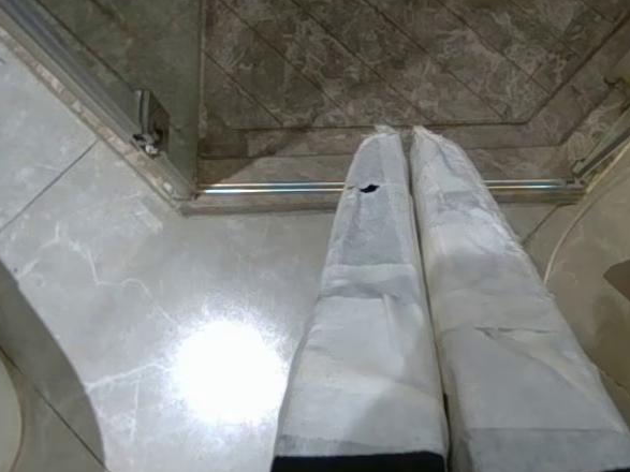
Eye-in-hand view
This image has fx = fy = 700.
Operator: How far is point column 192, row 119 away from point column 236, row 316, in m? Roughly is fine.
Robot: 0.30
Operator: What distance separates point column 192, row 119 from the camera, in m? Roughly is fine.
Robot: 1.06
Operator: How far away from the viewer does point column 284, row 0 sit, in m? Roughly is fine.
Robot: 1.09
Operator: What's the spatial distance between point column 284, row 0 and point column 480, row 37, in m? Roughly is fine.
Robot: 0.31
